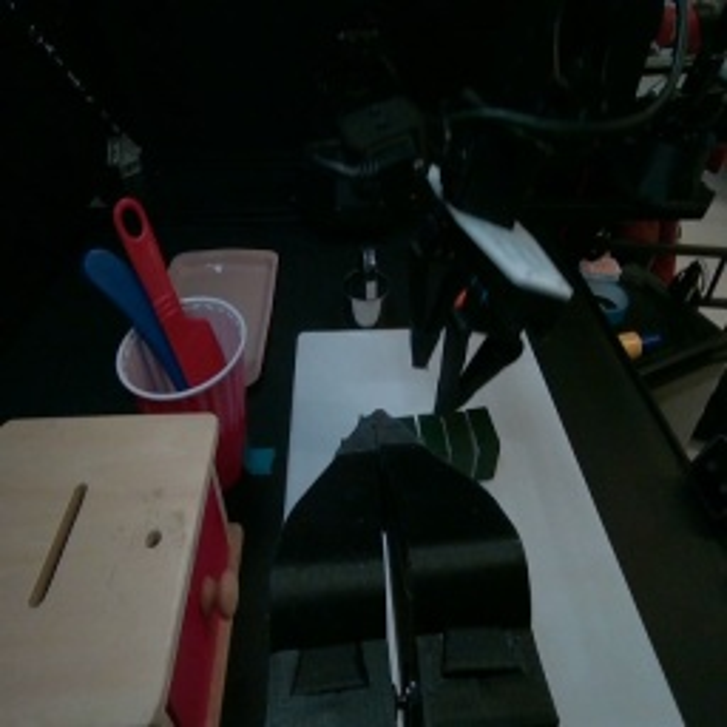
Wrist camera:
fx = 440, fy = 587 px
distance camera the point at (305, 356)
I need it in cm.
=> About 50.1 centimeters.
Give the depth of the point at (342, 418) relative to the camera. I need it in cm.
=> 44.0 centimeters from the camera.
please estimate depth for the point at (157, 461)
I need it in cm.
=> Roughly 27.8 centimeters.
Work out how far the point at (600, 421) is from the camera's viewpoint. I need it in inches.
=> Around 17.2 inches.
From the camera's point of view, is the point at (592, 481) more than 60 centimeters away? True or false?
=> False
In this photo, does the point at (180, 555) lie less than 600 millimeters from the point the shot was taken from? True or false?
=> True
